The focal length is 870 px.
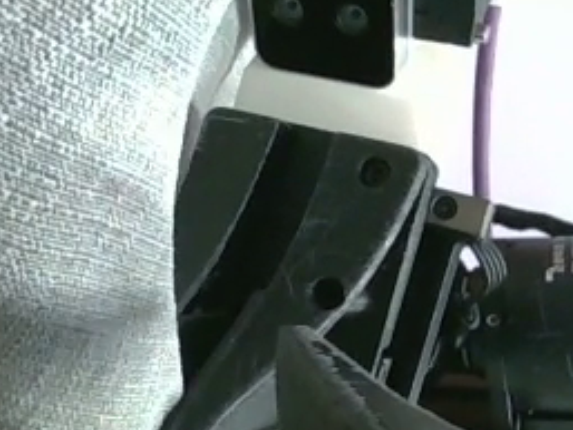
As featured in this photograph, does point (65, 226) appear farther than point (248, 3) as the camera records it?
No

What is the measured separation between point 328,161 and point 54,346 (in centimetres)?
9.3

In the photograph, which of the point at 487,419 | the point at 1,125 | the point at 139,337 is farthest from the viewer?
the point at 487,419

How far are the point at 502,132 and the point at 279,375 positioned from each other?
0.725 m

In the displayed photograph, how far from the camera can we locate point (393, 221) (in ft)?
0.645

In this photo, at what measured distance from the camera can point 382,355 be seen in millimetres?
213

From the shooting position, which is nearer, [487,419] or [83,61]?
[83,61]

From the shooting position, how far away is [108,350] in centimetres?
14.2

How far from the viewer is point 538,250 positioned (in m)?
0.274

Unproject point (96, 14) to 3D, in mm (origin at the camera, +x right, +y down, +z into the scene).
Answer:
(-25, -27, 114)

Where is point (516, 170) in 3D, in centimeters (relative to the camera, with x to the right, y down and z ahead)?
(20.3, -4.1, 82.9)

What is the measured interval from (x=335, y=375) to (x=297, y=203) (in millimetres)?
87

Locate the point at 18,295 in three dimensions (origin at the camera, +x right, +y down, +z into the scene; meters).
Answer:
(-0.039, 0.012, 0.124)

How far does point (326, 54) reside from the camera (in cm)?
24.2

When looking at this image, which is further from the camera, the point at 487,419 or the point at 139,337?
the point at 487,419

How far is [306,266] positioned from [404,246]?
0.096ft

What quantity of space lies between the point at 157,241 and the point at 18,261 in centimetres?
2.8

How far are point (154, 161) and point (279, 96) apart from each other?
0.117 meters

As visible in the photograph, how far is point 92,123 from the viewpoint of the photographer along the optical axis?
120mm

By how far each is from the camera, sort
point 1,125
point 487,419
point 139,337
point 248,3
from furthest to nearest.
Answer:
1. point 487,419
2. point 248,3
3. point 139,337
4. point 1,125

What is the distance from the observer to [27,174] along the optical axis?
116 mm

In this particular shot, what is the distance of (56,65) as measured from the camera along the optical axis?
11.2 centimetres

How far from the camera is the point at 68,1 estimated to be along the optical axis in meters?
0.110
